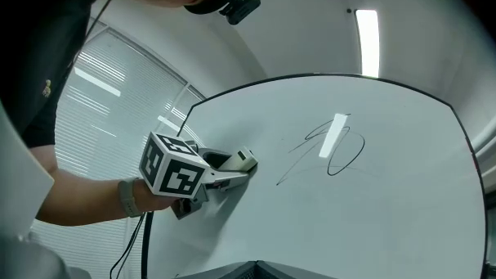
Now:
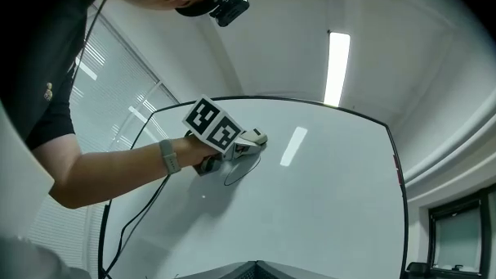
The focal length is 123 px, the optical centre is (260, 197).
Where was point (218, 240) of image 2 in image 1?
[339, 253]
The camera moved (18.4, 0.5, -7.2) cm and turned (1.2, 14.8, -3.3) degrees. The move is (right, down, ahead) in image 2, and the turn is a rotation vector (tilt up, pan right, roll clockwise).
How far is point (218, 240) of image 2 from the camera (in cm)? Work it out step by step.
Same point in image 1: (339, 253)
Lens distortion: too large to triangulate
Depth ≈ 28.5 cm
